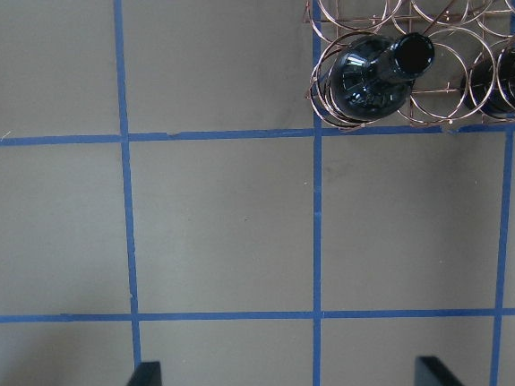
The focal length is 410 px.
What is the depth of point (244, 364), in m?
0.56
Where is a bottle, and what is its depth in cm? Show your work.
Pixel: (373, 73)
Edge pixels: (344, 48), (410, 93)
Size in pixels = sqrt((410 - 344)^2 + (93 - 48)^2) = 80 px
True size ≈ 6.7 cm
Depth = focal length * true size / size in pixels = 410 * 6.7 / 80 = 34.3 cm
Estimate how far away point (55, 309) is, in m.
0.56
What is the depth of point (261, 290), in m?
0.55
